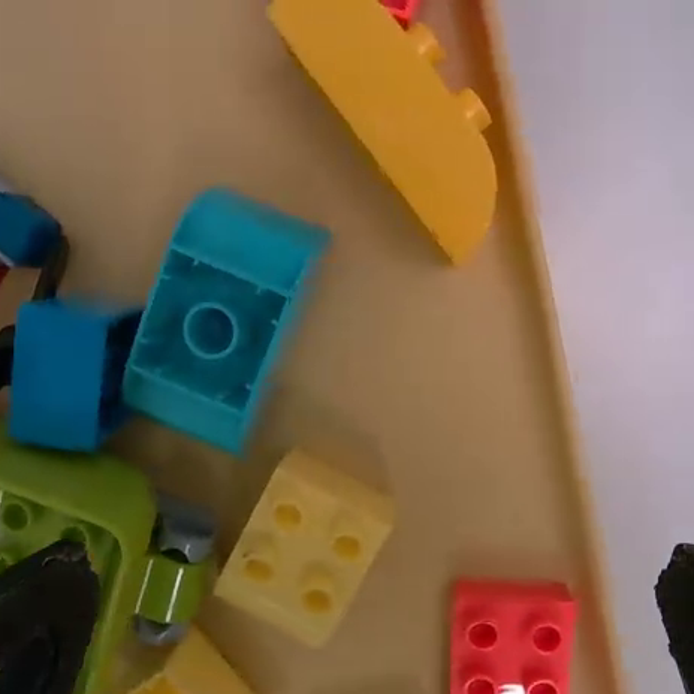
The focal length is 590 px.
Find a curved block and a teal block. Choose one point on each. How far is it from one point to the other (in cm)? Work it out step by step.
Curved block: at (400, 111), depth: about 11.5 cm
Teal block: at (220, 307), depth: about 13.5 cm
Gap across the image: about 5.5 cm
Depth gap = 13.5 - 11.5 = 2.0 cm
Straight-line distance = sqrt(gap across the image^2 + depth gap^2) = sqrt(5.5^2 + 2.0^2) = 5.9 cm
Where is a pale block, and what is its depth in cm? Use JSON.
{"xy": [305, 549], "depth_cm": 14.5}
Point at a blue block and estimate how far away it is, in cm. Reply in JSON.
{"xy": [66, 373], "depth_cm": 13.0}
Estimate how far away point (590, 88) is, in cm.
14.2
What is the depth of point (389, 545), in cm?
16.5
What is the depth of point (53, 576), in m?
0.08
